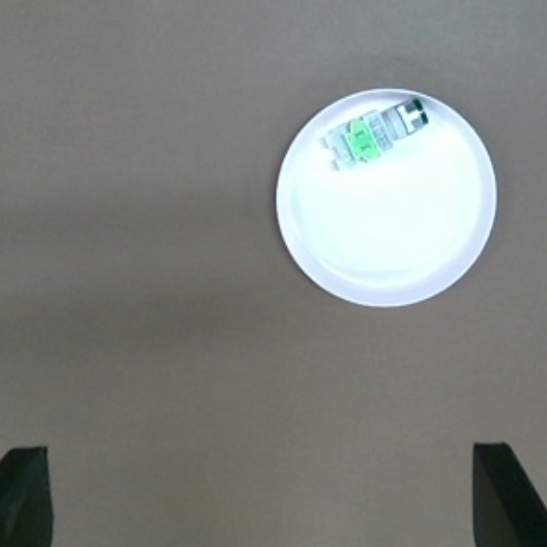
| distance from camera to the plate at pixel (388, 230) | 61.8 cm |
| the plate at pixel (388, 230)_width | 18.5 cm |
